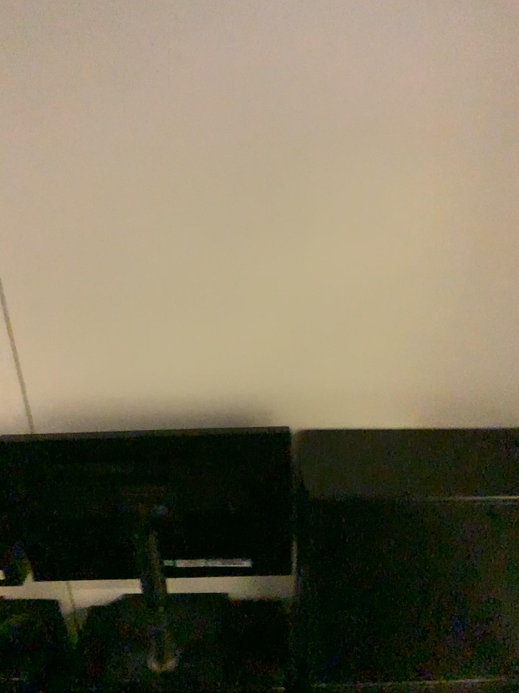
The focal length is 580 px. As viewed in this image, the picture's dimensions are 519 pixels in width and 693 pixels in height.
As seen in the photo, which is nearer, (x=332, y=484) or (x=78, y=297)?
(x=78, y=297)

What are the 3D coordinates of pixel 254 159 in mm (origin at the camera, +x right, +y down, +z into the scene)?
(-7, -298, 958)

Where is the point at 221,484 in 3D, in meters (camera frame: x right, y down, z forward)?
(-0.07, 0.28, 1.09)

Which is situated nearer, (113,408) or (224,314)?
(224,314)

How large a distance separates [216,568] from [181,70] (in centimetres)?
95

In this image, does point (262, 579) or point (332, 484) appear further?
point (262, 579)

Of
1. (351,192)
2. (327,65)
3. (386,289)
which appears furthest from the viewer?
(386,289)

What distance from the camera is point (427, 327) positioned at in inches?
42.2

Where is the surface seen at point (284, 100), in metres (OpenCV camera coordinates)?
(0.04, -0.38, 0.92)

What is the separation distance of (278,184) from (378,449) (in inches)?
21.8

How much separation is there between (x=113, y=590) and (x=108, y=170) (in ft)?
3.23

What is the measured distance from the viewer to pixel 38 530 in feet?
4.03

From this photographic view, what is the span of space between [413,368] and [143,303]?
0.53 meters

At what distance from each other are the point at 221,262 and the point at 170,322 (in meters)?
0.15

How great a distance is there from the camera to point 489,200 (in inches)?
38.5

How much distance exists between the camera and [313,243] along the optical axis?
101 cm

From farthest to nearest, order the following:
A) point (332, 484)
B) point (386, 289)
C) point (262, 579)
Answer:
point (262, 579), point (332, 484), point (386, 289)

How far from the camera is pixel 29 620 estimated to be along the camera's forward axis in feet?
4.38

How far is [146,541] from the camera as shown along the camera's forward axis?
1.14 meters

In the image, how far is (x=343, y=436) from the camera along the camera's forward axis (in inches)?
45.6

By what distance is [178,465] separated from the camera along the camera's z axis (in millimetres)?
1091

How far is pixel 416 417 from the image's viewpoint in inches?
45.2

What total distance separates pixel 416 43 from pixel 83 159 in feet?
1.84
